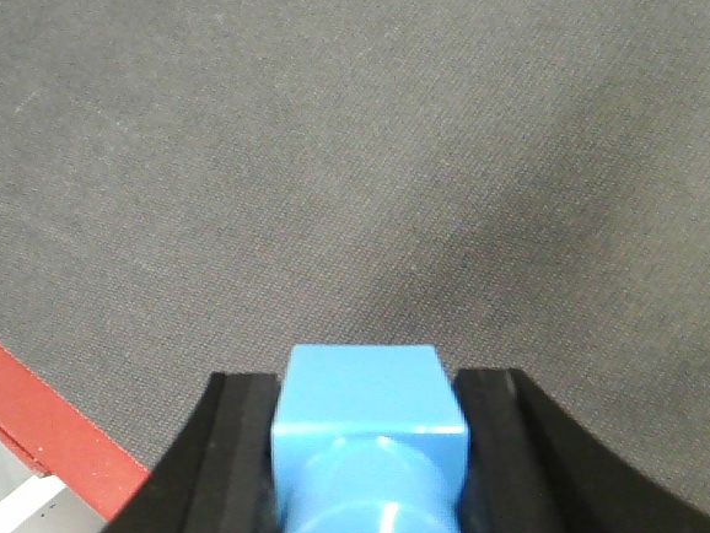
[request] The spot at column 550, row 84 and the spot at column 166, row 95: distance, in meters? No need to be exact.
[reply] About 0.19 meters, straight-line.
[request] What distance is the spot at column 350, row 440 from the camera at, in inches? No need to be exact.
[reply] Its depth is about 4 inches.
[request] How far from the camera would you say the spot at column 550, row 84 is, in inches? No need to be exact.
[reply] About 11 inches.
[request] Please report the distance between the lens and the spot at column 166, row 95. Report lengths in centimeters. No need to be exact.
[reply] 31 centimeters or so.
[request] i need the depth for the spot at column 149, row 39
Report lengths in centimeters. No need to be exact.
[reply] Approximately 31 centimeters.
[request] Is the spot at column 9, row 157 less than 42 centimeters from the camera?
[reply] yes
